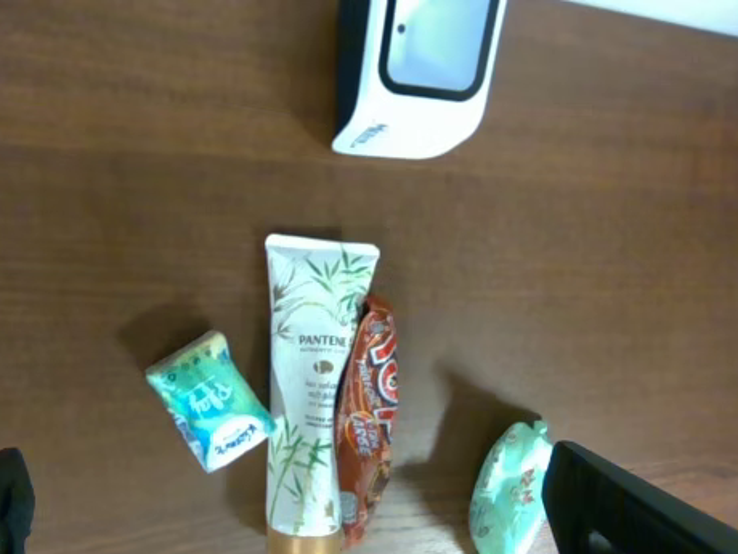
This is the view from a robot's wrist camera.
- Where does the green packet at 220,416 sit laterally compared with the fingertips? No need to be exact.
- The lateral move that lines the hand up with the green packet at 220,416 is 42 mm left.
- Tell me whether the tube is left or right of the end effector.
- Aligning the TCP with the tube requires a shift to the right.
- how far in front of the tool tip is the green packet at 220,416, along the approach
No need to be exact.
- Along where the gripper points, the separation between its tips and the green packet at 220,416 is 175 mm.
- how much further forward from the gripper tips to the tube
No need to be exact.
- For the fingertips to be even with the tube, the arm must advance 240 mm.
